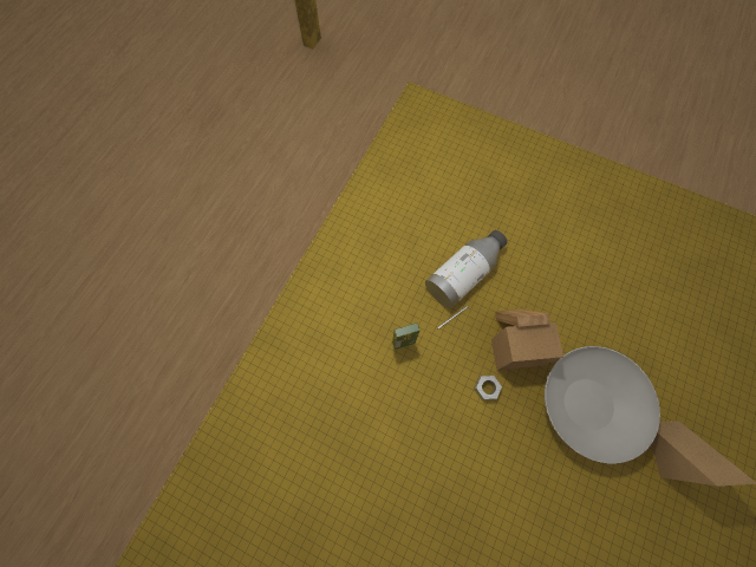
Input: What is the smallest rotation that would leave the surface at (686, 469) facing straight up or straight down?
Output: 90°
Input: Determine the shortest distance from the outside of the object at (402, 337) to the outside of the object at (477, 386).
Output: 0.107 meters
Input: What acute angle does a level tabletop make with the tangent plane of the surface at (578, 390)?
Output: 0°
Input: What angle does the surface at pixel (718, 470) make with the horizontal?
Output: 56°
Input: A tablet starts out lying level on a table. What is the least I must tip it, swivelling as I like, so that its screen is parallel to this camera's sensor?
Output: 19°
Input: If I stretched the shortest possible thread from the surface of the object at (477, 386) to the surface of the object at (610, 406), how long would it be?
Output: 0.057 meters
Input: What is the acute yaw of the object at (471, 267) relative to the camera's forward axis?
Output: 47°
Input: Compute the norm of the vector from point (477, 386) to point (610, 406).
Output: 0.194 meters
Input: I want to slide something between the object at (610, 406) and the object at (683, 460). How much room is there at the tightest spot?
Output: 0.019 meters
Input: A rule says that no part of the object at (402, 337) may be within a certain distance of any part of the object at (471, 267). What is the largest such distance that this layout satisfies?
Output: 0.068 meters
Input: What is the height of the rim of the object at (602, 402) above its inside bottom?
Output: 0.039 meters
